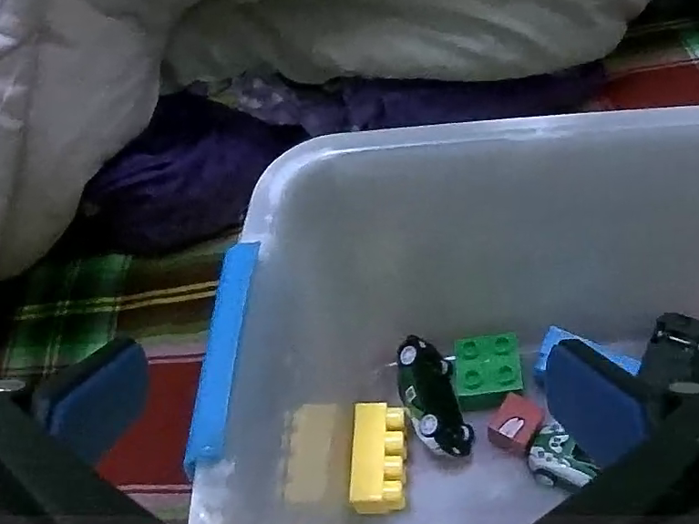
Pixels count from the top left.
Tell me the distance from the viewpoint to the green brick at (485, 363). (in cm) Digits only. 31.1
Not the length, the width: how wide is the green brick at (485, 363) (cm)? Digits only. 3.2
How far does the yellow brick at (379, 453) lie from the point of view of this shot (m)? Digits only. 0.289
